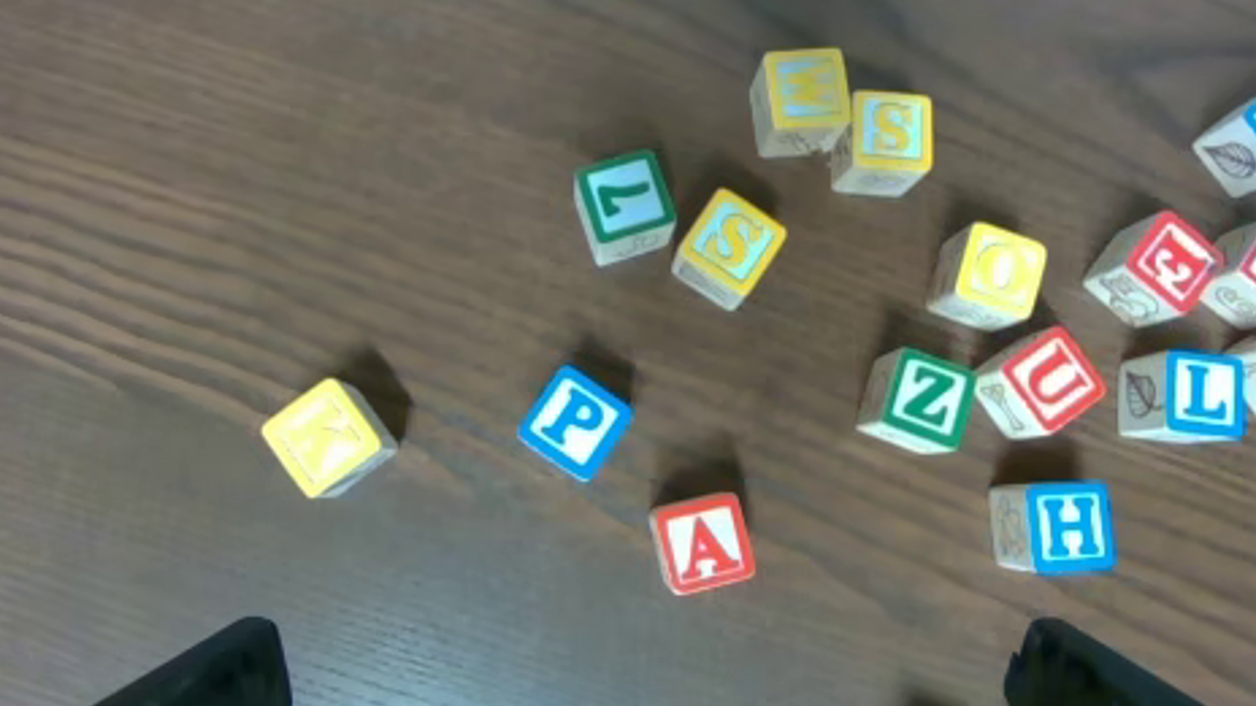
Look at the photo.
Seen from the camera, is the motion left or right when the hand shifts sideways from where the yellow cube near column 326, row 436 is to where the yellow-topped cube near column 802, row 112 is?
[A] left [B] right
B
Suppose the picture is reflected across a vertical line. Would the yellow cube near column 326, row 436 then sit to the right or left of the yellow-topped cube near column 802, row 112?
[A] right [B] left
A
